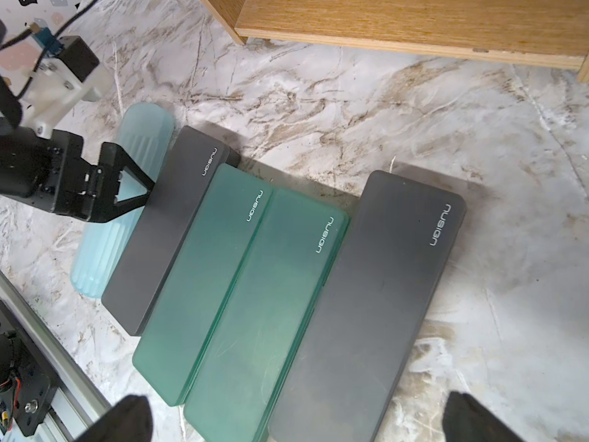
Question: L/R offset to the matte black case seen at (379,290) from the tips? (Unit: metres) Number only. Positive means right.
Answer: +0.052

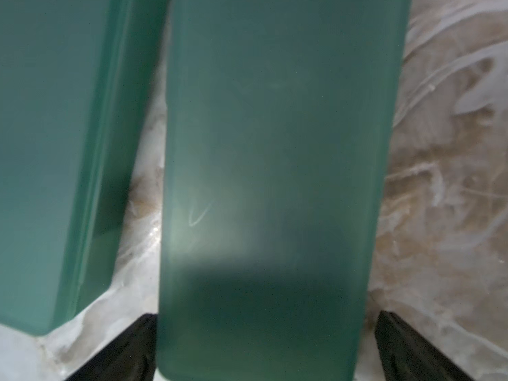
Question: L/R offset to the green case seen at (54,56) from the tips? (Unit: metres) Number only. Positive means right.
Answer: -0.068

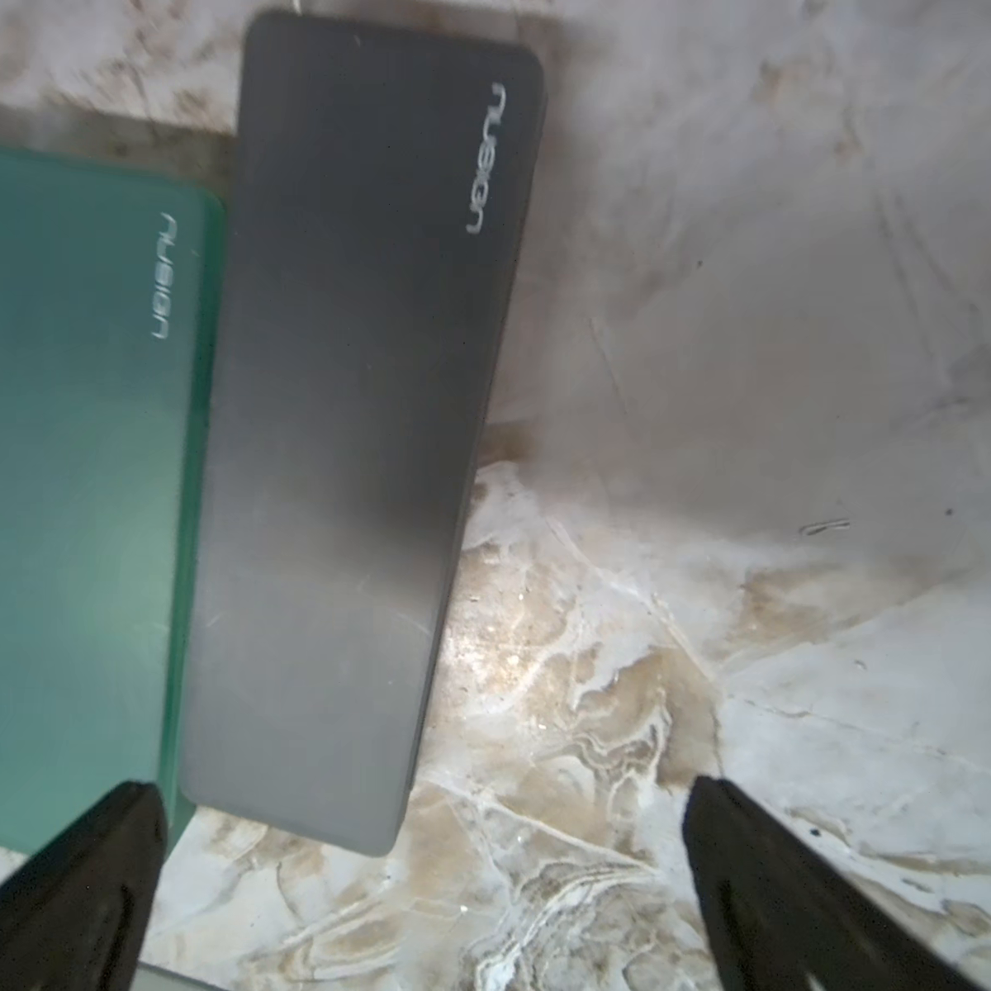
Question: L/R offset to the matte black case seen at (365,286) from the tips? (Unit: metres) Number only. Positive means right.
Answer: -0.016

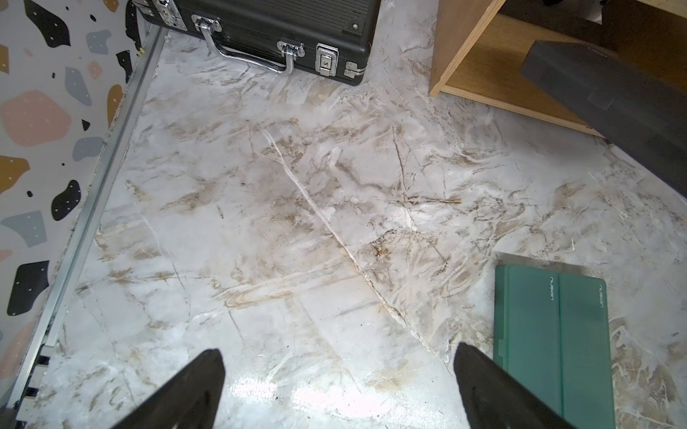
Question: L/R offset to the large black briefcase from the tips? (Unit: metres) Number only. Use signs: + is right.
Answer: -0.030

